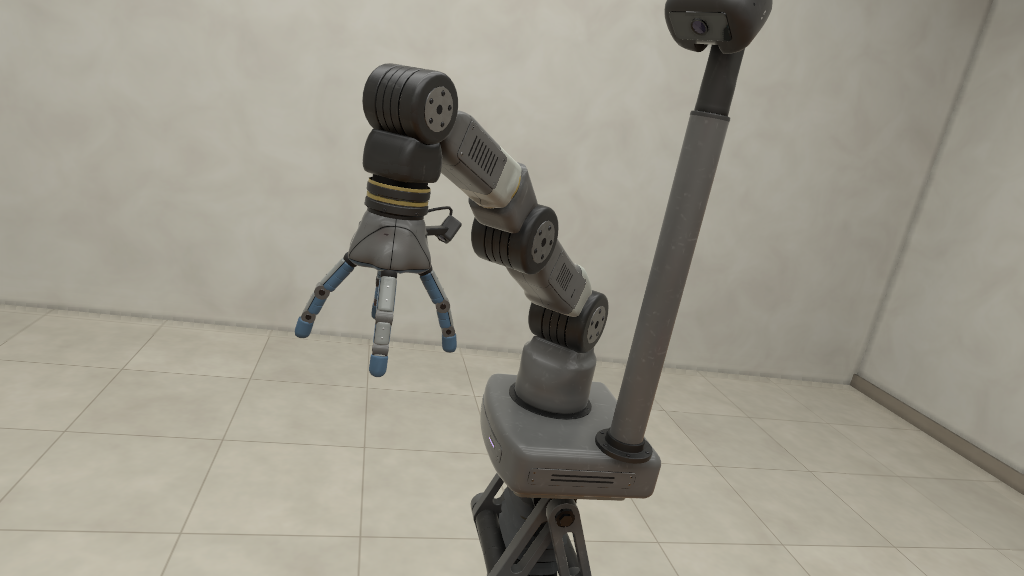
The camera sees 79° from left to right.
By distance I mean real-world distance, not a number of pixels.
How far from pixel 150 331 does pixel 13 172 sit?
1.093m

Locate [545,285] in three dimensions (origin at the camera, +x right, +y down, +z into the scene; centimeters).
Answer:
(4.6, -0.3, 85.4)

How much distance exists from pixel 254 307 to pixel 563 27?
253.4 cm

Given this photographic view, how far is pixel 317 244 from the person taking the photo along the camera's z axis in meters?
3.773

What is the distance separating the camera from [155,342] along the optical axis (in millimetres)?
3420

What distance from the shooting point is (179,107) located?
133.89 inches

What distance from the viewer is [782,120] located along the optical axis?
13.560 ft

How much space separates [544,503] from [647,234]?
3363 millimetres

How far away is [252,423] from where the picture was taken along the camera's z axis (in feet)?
9.279

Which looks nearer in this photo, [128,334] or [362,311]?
[128,334]

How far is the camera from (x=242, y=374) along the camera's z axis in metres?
3.254

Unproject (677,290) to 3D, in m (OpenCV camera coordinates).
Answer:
(0.232, 0.004, 0.865)

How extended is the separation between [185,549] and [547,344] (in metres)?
1.709

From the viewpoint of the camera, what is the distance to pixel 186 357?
3320 millimetres

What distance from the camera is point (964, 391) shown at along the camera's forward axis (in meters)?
4.046

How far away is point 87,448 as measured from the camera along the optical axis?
2.442 meters

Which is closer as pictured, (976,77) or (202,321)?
(202,321)

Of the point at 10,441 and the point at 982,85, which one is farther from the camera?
the point at 982,85

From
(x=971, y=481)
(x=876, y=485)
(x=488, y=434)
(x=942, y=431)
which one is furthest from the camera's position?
(x=942, y=431)

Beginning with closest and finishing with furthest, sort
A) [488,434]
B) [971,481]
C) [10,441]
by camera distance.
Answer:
[488,434]
[10,441]
[971,481]

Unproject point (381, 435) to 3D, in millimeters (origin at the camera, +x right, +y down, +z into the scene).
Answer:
(-621, 702, 2934)

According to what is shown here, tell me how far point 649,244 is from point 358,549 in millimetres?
2795

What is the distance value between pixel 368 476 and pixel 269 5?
2.539 metres
